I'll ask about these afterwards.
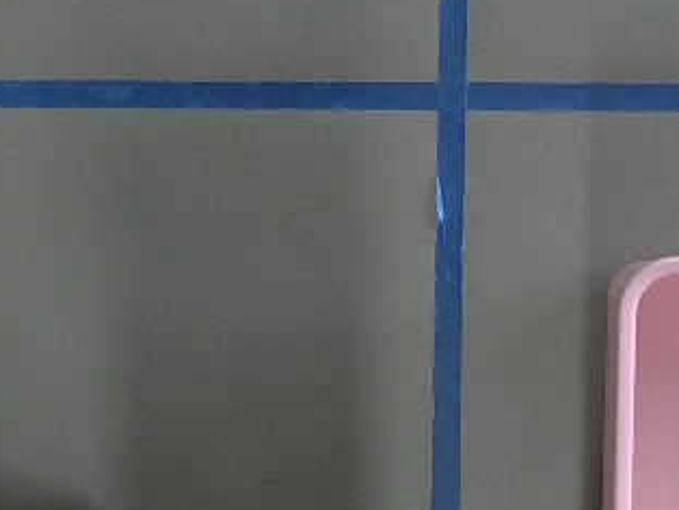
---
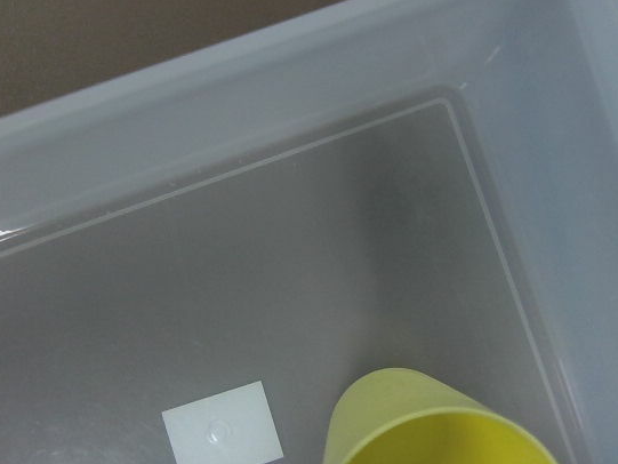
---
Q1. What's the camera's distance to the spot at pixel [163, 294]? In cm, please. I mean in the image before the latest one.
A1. Approx. 37.3 cm

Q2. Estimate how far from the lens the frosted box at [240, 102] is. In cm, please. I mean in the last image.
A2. Approx. 16.7 cm

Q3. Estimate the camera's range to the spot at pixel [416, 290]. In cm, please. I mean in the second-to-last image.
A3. Approx. 35.8 cm

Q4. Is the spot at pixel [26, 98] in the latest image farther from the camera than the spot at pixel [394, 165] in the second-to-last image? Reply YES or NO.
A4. NO

